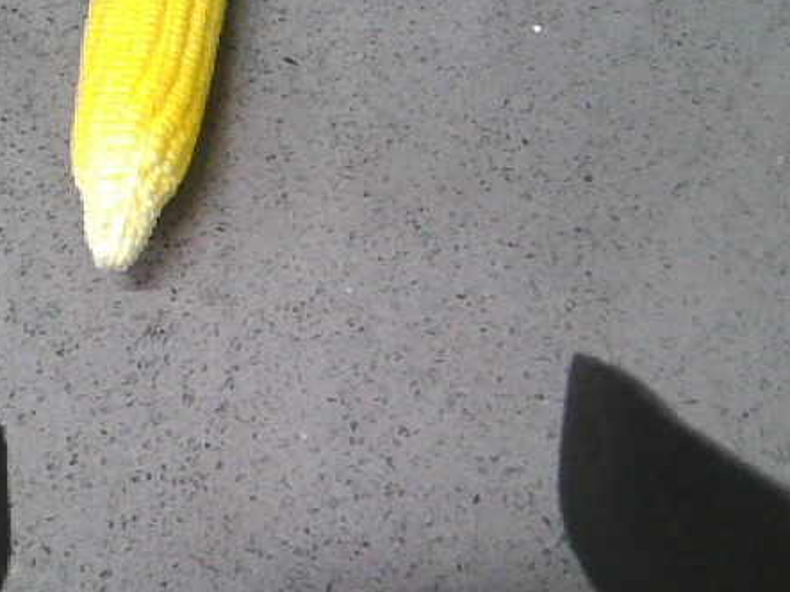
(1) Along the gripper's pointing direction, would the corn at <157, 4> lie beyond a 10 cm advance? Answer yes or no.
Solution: Yes.
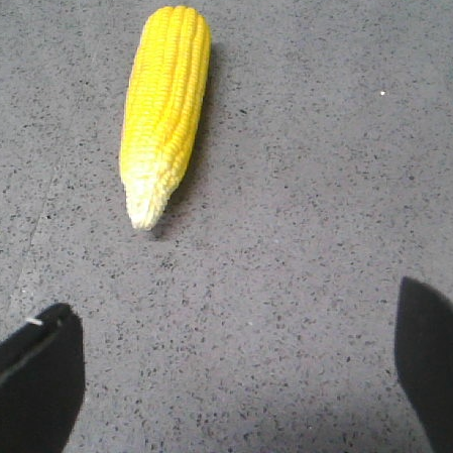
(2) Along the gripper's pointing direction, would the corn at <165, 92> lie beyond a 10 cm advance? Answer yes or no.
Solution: Yes.
